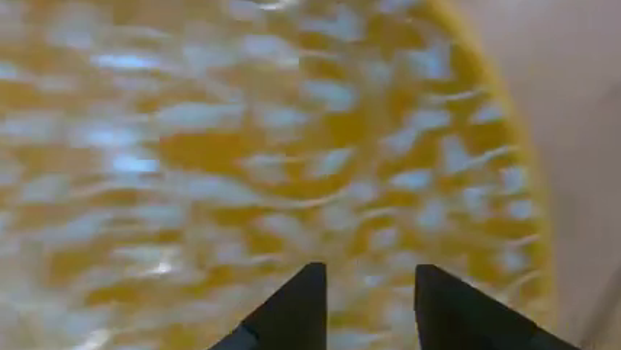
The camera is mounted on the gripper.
* **the spot at pixel column 348, row 308 z distance from camera:** 0.12 m
* **the spot at pixel column 285, row 247 depth (from camera):** 0.12 m
* **Distance (the spot at pixel column 16, row 82, the spot at pixel column 256, row 166):** 0.06 m
